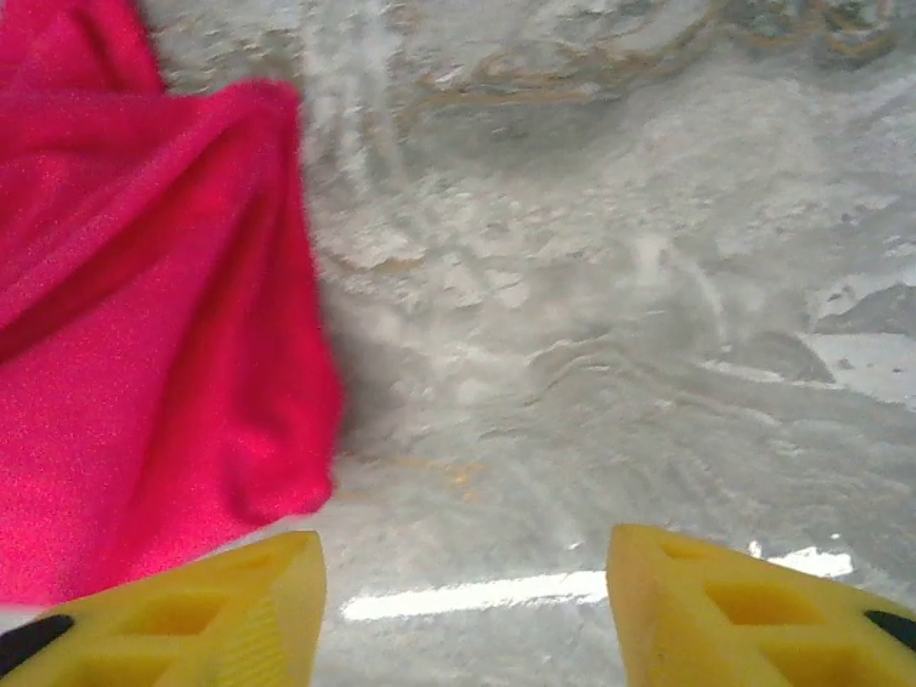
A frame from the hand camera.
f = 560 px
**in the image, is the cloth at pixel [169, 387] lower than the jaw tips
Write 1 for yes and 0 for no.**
0.

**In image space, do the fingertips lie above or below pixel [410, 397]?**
Below.

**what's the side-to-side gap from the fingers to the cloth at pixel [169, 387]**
9.3 cm to the left.

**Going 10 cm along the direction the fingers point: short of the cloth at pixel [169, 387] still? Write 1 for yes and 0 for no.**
0

